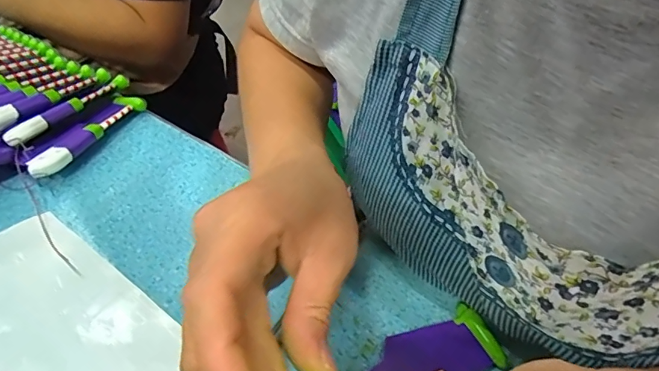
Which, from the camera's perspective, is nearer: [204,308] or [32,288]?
[204,308]

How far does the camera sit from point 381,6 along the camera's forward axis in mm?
232

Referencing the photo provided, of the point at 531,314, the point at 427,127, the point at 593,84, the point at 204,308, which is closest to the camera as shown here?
the point at 204,308

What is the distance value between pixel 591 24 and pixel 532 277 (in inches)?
3.93

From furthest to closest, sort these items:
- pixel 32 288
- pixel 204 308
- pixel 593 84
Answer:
pixel 32 288 > pixel 593 84 > pixel 204 308

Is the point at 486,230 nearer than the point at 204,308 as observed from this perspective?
No

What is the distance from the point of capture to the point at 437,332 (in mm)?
287

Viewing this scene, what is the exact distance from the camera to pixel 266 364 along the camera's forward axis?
166 mm

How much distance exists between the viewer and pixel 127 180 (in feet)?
1.232

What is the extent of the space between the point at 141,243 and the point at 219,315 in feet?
0.669

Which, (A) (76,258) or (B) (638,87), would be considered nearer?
(B) (638,87)

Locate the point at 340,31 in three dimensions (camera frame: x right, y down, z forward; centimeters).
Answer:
(0.7, -9.1, 26.8)

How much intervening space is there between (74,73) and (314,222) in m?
0.352

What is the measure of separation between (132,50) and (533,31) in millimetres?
589

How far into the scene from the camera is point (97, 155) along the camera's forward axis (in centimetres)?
39.3

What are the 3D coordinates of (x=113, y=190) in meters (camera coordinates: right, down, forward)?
(-0.169, 0.004, 0.366)

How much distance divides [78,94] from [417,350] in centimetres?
35.6

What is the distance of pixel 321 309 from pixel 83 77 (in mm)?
362

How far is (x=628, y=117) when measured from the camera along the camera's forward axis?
0.168m

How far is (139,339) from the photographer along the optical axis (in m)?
0.275

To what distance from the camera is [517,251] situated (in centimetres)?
18.6

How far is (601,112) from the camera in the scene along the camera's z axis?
6.89 inches

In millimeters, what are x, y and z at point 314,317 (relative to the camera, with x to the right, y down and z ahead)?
(-6, 51, 183)
